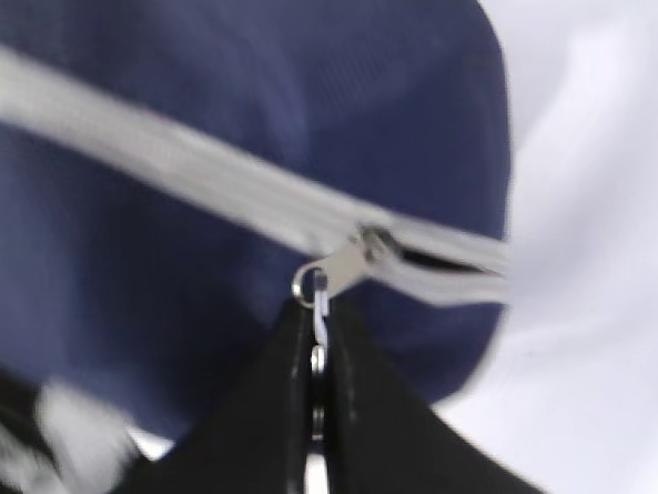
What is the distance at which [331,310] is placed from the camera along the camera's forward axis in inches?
4.35

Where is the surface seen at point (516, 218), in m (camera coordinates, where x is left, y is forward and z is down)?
(-0.107, 0.314, -0.017)

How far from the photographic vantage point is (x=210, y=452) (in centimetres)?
6.7

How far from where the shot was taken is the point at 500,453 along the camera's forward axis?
320 millimetres

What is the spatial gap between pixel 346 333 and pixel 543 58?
0.271 metres

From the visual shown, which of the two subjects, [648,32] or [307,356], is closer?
[307,356]

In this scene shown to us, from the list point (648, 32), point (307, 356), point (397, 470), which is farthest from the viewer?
point (648, 32)

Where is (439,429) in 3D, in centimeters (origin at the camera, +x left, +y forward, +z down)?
(-1.5, 7.4, 2.4)

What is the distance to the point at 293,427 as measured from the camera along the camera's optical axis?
0.075 meters

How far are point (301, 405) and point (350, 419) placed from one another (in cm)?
1.1

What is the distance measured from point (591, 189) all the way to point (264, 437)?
0.292 m

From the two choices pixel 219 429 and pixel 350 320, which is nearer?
pixel 219 429

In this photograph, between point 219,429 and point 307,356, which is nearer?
point 219,429

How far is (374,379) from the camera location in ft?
0.283

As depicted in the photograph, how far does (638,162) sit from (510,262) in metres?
0.089

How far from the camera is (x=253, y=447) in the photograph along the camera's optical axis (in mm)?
68

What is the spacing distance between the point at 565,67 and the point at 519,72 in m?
0.025

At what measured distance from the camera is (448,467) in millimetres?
64

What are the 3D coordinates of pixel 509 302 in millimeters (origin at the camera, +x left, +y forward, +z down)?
(-103, 317, 32)

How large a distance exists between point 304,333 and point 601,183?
0.267 meters

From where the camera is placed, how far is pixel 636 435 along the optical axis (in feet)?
1.027

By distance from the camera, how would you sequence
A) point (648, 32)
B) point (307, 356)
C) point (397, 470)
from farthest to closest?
point (648, 32)
point (307, 356)
point (397, 470)

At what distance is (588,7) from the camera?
1.005ft
